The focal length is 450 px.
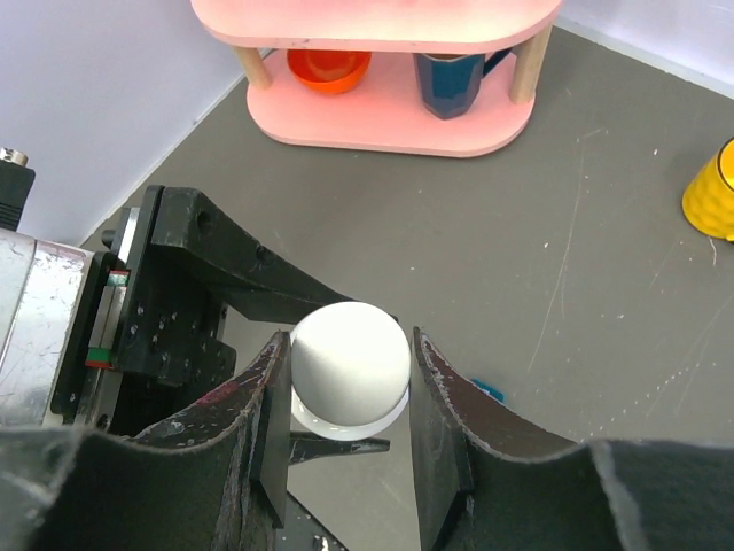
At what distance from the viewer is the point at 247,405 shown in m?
0.085

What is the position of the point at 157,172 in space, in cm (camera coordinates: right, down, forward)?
(-31.5, -16.0, 67.3)

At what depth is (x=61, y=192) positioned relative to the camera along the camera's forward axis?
2.027 feet

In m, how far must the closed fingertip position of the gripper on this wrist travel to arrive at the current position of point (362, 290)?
0.403

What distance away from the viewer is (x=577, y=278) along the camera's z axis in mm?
517

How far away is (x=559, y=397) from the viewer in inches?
18.80

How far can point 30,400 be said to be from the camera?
11.7cm

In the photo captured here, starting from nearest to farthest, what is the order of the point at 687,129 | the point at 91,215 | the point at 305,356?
1. the point at 305,356
2. the point at 687,129
3. the point at 91,215

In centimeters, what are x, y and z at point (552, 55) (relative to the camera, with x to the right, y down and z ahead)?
(26.1, -31.4, 62.6)

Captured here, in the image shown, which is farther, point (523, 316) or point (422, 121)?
point (422, 121)

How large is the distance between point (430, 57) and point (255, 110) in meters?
0.275

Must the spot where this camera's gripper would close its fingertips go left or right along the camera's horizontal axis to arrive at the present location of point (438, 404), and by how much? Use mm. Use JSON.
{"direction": "right", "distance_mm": 18}

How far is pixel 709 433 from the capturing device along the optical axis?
1.460ft

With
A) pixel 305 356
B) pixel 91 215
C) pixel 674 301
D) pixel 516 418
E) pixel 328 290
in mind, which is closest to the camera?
pixel 516 418

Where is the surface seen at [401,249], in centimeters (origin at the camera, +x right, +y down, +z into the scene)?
(4.4, -3.7, 56.2)

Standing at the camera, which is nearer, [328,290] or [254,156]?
[328,290]

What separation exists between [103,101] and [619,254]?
2.244 ft

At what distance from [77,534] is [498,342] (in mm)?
505

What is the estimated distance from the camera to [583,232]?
0.534 m

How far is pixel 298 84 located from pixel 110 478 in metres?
0.670

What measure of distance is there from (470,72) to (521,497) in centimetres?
52.8

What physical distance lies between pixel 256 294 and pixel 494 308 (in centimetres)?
39.0

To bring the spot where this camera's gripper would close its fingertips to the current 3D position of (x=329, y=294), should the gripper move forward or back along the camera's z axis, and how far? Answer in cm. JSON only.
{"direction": "forward", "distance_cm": 4.7}

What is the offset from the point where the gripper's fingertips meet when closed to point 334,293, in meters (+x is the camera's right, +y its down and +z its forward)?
(-0.011, -0.014, 0.049)

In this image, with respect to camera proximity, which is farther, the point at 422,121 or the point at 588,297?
the point at 422,121

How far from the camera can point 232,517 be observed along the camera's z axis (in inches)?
2.50

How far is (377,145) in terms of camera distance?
0.589 m
